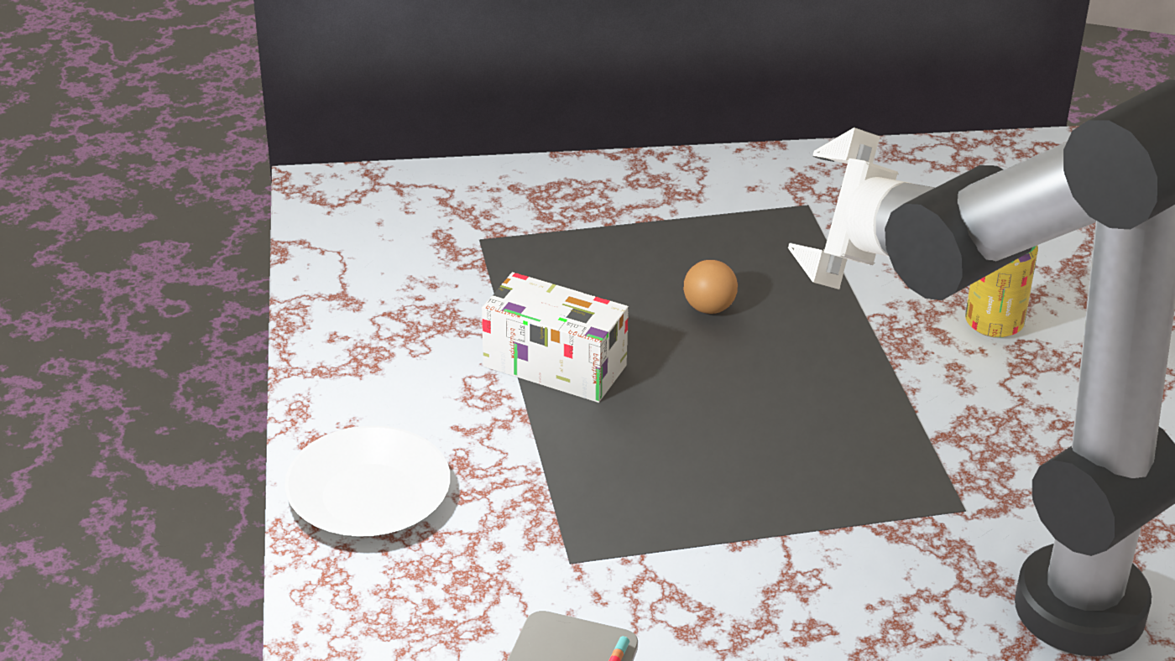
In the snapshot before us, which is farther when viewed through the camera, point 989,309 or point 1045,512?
point 989,309

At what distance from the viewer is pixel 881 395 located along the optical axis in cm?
202.6

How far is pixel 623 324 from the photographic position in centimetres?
201.2

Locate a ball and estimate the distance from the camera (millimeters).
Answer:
[710,286], 2092 millimeters

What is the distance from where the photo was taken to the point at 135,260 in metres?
3.52

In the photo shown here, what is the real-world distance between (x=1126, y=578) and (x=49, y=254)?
2.30 m

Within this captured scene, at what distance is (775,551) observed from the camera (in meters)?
1.85

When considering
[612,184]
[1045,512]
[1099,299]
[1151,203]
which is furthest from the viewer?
[612,184]

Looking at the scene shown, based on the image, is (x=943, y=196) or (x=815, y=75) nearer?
(x=943, y=196)

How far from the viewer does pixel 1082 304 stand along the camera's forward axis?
7.066ft

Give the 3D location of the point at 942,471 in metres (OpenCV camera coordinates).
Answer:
(0.341, 0.136, 1.936)

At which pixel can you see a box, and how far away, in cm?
[555, 336], 198.6 cm

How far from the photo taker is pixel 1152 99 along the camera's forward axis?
4.934 ft

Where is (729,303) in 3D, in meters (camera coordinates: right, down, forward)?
(0.149, -0.029, 2.110)

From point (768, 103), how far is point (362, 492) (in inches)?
34.41

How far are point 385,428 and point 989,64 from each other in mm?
999

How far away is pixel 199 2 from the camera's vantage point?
13.954 ft

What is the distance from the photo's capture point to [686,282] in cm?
211.1

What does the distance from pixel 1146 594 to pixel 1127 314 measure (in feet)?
1.05
